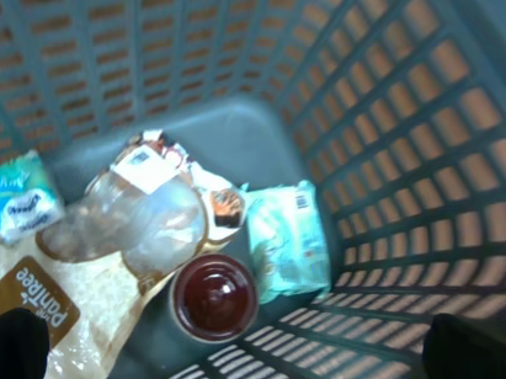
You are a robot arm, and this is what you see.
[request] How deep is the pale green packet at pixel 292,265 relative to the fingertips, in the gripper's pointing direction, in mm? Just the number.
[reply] 231
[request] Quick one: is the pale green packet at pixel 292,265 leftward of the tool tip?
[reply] no
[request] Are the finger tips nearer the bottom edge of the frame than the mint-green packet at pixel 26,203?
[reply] yes
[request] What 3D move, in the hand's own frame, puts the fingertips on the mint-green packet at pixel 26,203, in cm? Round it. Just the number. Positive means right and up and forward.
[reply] [-16, -8, 21]
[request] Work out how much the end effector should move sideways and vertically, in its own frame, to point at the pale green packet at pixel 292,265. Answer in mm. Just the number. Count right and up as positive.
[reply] [57, -153]
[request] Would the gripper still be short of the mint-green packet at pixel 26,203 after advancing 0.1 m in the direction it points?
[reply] yes
